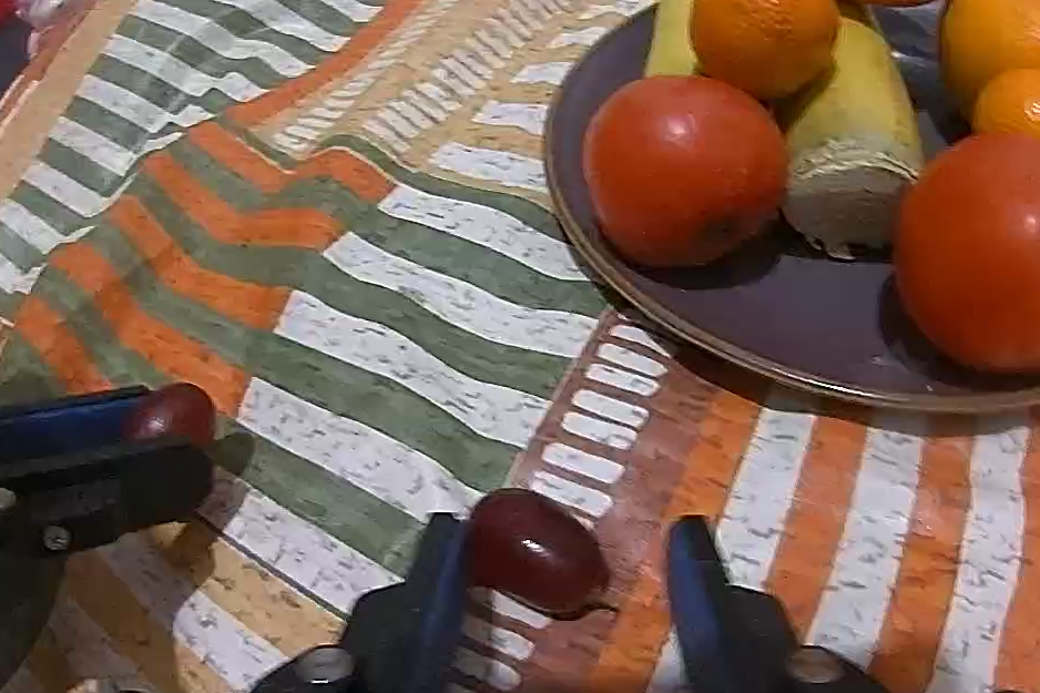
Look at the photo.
Operator: If the dark round plate located at <781, 309> were picked up and set down at the small dark red fruit located at <534, 549>, which way would it have moved across the image: left or right?
A: left
B: right
Robot: A: left
Operator: Looking at the picture, is the small dark red fruit located at <534, 549> down or up from the dark round plate located at <781, 309>? Just say which.
A: down
B: up
Robot: A: down
Operator: With fingers that open to 0.0081 metres, is the small dark red fruit located at <534, 549> too wide for the gripper to close around it?
A: No
B: Yes
Robot: B: Yes
